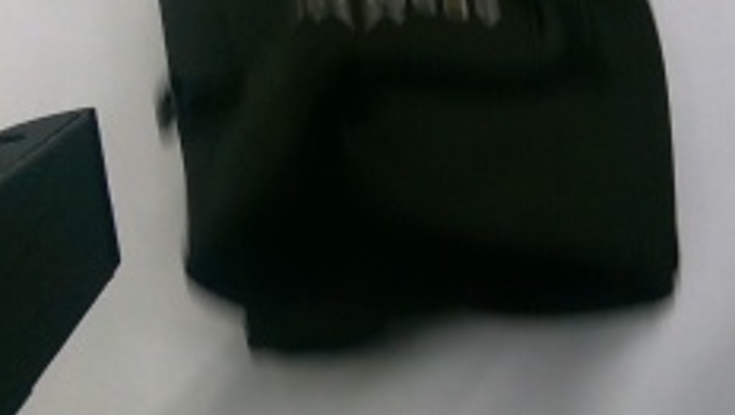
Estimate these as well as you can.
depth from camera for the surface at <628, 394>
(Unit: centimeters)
13.8 cm
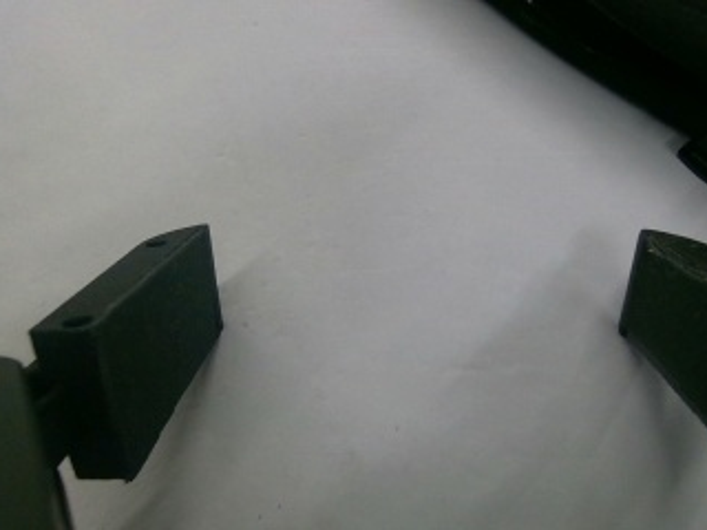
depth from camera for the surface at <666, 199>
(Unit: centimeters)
11.1 cm
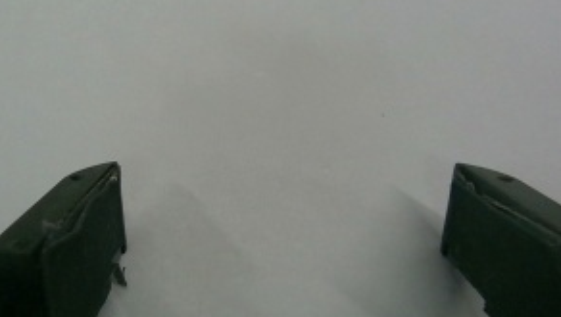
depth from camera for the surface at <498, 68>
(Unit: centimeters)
13.9 cm
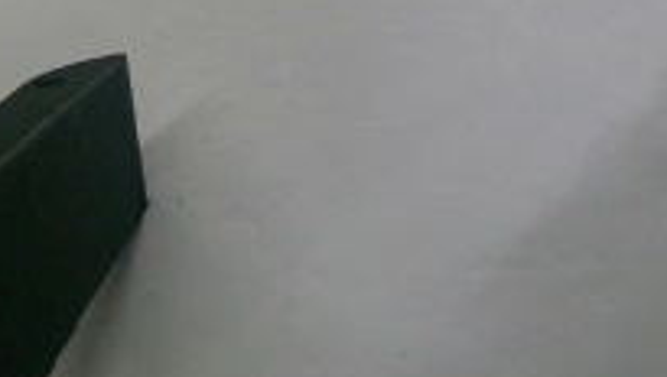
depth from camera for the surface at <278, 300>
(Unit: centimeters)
9.7 cm
